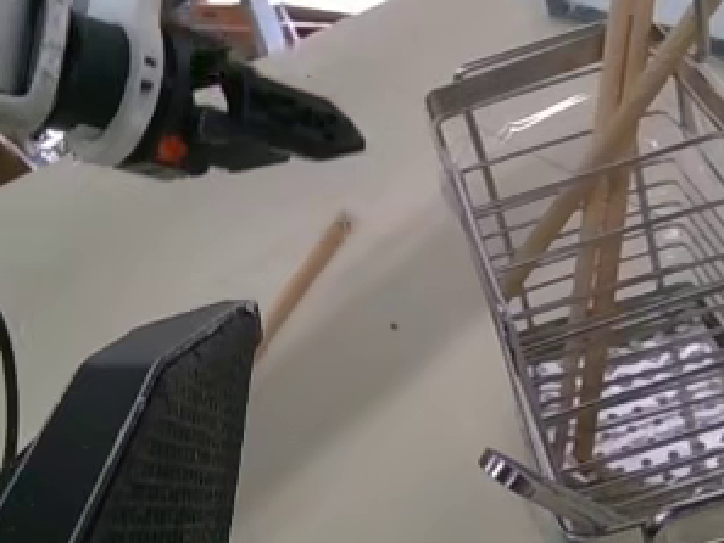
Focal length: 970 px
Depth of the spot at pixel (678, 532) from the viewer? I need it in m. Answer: The camera is 0.160 meters from the spot at pixel (678, 532).
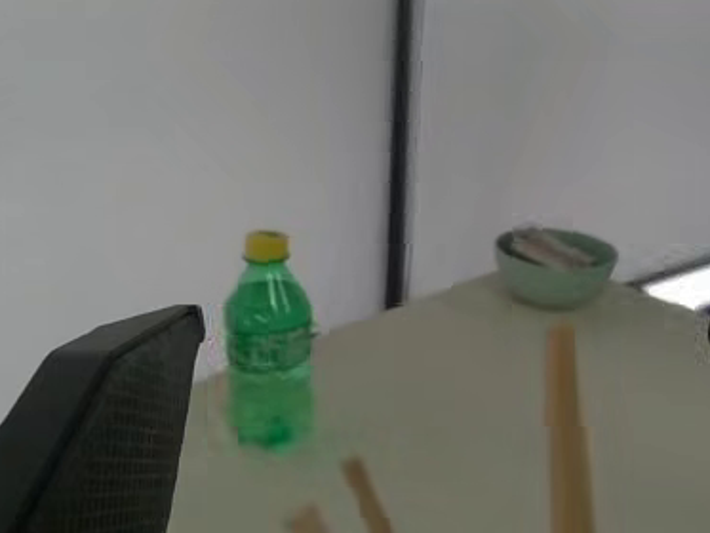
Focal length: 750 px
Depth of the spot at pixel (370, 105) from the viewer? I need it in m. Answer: The camera is 0.933 meters from the spot at pixel (370, 105).
